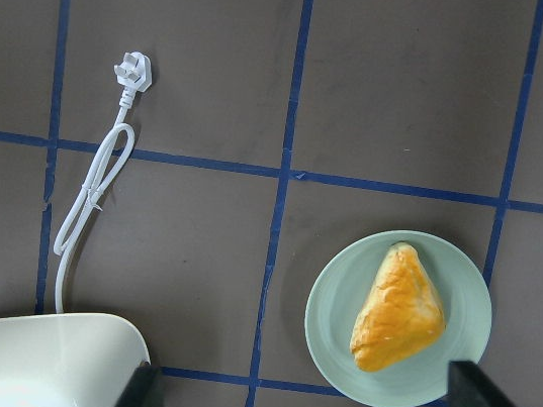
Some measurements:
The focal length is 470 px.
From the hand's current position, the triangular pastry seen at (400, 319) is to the right.
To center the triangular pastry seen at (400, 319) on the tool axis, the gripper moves 12.1 centimetres right and 8.6 centimetres down.
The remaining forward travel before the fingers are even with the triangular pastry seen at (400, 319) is 30.0 centimetres.
